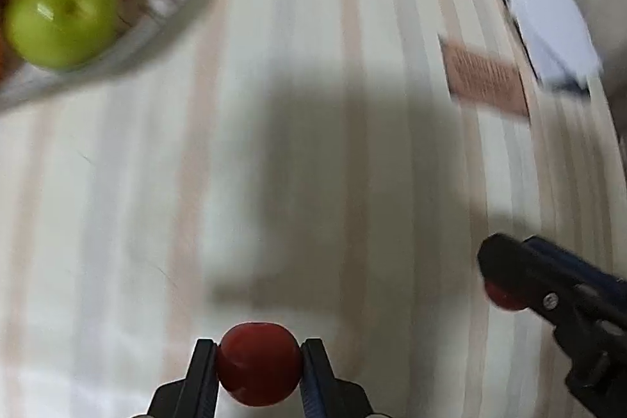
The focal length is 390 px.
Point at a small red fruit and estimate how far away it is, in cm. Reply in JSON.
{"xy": [258, 366], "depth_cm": 11.3}
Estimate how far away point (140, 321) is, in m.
0.19
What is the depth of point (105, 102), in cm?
19.8
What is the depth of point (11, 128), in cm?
19.0
